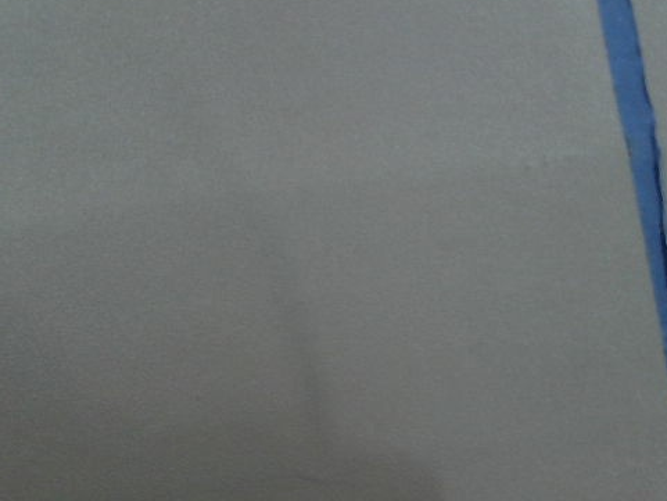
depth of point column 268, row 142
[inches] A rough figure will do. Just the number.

7

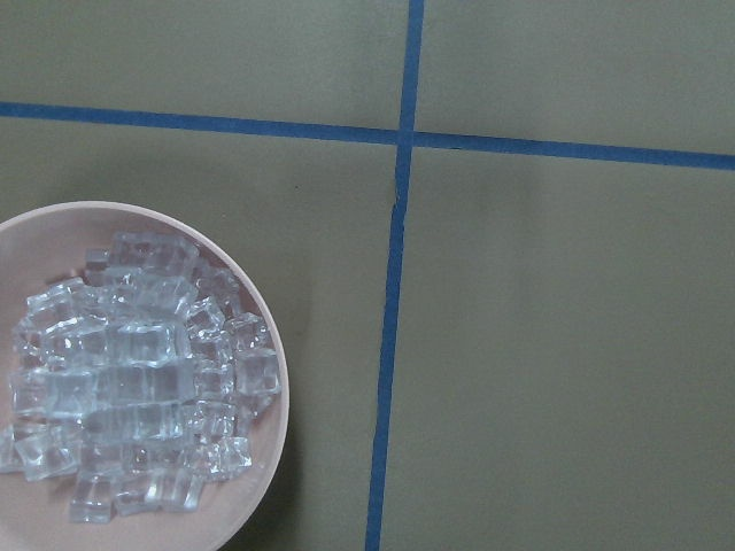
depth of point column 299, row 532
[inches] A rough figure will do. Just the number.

15

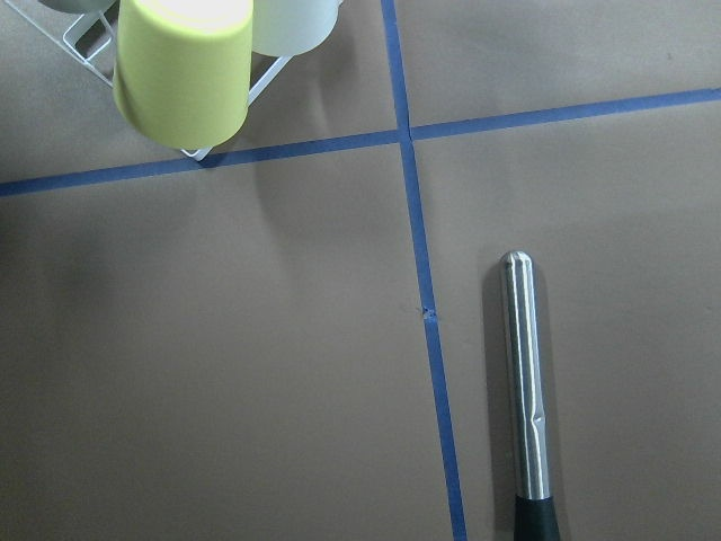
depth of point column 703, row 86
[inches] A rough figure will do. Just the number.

15

